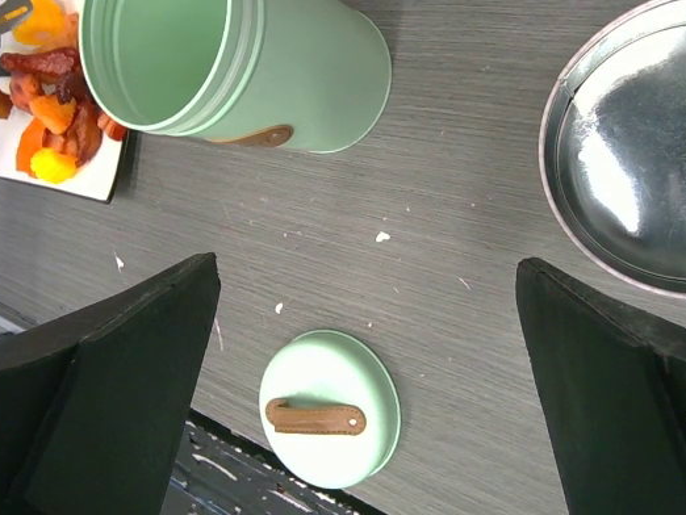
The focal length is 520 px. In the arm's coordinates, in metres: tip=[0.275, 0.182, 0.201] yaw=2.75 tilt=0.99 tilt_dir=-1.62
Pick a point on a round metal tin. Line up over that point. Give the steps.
Round metal tin: pixel (670, 133)
Going straight down, the gripper lands at: (510, 243)
Offset right in the image ≈ 0.086 m
Offset up in the image ≈ 0.061 m
Image right, in the arm's axes = (cos(yaw), sin(yaw)) = (cos(2.75), sin(2.75)) = (-0.924, 0.382)
Image up, in the arm's axes = (-sin(yaw), cos(yaw)) = (-0.382, -0.924)
Move = offset right · image right + offset up · image up = 0.086 · (-0.924, 0.382) + 0.061 · (-0.382, -0.924) = (-0.103, -0.024) m
Target = tip + move = (0.275, 0.182) + (-0.103, -0.024) = (0.172, 0.158) m
Distance to move = √((-0.103)² + (-0.024)²) = 0.106 m
Lined up already (within 0.02 m)? 0.106 ≥ 0.02, so no
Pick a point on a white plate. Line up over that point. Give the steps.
White plate: pixel (95, 179)
Going straight down, the gripper lands at: (510, 243)
Offset right in the image ≈ -0.372 m
Offset up in the image ≈ 0.053 m
Image right, in the arm's axes = (cos(yaw), sin(yaw)) = (cos(2.75), sin(2.75)) = (-0.924, 0.382)
Image up, in the arm's axes = (-sin(yaw), cos(yaw)) = (-0.382, -0.924)
Move = offset right · image right + offset up · image up = -0.372 · (-0.924, 0.382) + 0.053 · (-0.382, -0.924) = (0.323, -0.191) m
Target = tip + move = (0.275, 0.182) + (0.323, -0.191) = (0.598, -0.009) m
Distance to move = √(0.323² + (-0.191)²) = 0.375 m
Lined up already (within 0.02 m)? 0.375 ≥ 0.02, so no
